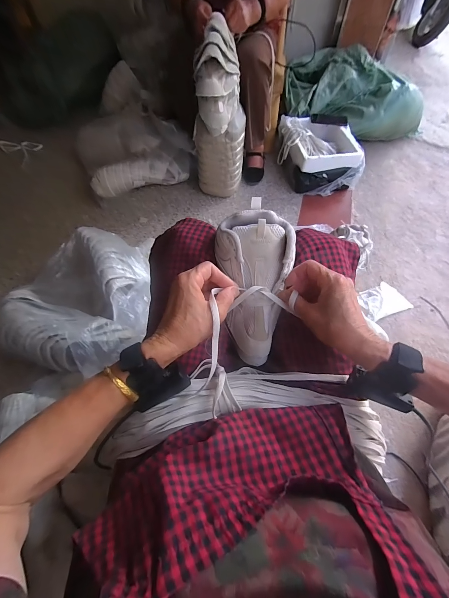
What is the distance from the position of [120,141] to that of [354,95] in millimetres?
1128

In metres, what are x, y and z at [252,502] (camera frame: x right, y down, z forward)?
(0.023, 0.164, 0.209)

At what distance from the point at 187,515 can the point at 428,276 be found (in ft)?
3.834

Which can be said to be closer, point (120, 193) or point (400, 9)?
point (120, 193)

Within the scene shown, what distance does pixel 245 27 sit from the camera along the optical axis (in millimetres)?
824

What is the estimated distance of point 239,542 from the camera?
18.4 centimetres

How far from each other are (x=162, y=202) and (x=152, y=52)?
0.836 m

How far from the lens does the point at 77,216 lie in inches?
44.99

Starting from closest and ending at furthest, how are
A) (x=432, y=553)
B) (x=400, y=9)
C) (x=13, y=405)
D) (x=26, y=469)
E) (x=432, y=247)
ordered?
1. (x=432, y=553)
2. (x=26, y=469)
3. (x=13, y=405)
4. (x=432, y=247)
5. (x=400, y=9)

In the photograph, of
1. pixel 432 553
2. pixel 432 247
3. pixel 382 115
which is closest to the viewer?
pixel 432 553

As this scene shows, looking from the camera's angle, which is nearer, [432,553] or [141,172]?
[432,553]

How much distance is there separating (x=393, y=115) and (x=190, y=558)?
163.6 cm

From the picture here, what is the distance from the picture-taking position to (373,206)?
1.183 meters

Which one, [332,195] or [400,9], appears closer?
[332,195]

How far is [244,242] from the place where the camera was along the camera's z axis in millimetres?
366

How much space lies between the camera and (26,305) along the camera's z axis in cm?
73.8

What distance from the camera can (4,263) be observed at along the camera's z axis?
998 millimetres

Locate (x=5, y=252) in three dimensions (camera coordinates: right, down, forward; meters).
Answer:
(-0.857, -0.181, 1.020)

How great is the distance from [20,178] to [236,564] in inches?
65.35

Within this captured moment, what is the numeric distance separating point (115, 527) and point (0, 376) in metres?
0.778

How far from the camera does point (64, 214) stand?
3.763 ft

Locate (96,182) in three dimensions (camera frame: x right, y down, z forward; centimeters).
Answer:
(-52.1, -47.7, 106.2)

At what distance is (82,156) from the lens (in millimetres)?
1207
